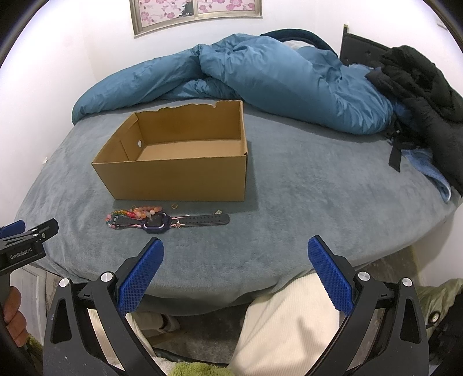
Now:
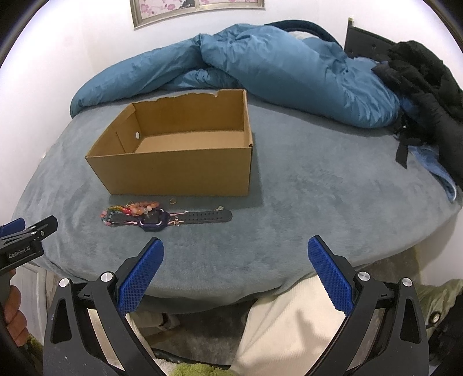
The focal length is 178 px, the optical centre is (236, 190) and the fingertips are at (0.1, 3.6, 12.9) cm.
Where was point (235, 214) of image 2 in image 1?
[232, 217]
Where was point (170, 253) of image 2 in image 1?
[170, 253]
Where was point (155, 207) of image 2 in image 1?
[158, 211]
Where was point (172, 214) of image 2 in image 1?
[173, 218]
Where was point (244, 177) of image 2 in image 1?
[240, 184]
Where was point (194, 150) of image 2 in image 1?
[193, 158]
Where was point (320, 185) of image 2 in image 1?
[313, 190]
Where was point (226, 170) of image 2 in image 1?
[224, 177]
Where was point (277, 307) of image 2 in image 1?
[273, 305]
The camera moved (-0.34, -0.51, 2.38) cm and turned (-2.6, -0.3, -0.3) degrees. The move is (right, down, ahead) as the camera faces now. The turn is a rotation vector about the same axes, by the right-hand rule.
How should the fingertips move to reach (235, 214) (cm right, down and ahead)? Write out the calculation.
In image 1: (232, 217)
Lens distortion: small
With the camera's turn undone = (232, 217) rotated by (2.6, 0.3, 0.3) degrees = (233, 209)
Parallax in y = 209 - 214 = -5 px, too small to triangulate
Estimated depth ≈ 28.8 cm
Right of the camera = (x - centre x) · depth / focal length = (235 - 236) · 28.8 / 178 = -0.2 cm
Down from the camera = (y - centre y) · depth / focal length = (214 - 190) · 28.8 / 178 = 3.9 cm
From the fingertips = (right, down, depth) - fingertips = (-0.2, 3.9, 28.8) - (0.1, 3.6, 12.9) = (-0.3, 0.3, 15.9) cm
Would the fingertips close on that exact spot? no
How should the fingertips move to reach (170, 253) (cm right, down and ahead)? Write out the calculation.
In image 1: (170, 253)
Lens distortion: small
With the camera's turn undone = (170, 253) rotated by (2.6, 0.3, 0.3) degrees = (172, 244)
Parallax in y = 244 - 253 = -9 px, too small to triangulate
Estimated depth ≈ 24.4 cm
Right of the camera ≈ -10.1 cm
Down from the camera ≈ 9.7 cm
From the fingertips = (right, down, depth) - fingertips = (-10.1, 9.7, 24.4) - (0.1, 3.6, 12.9) = (-10.2, 6.1, 11.5) cm
Would the fingertips close on that exact spot? no
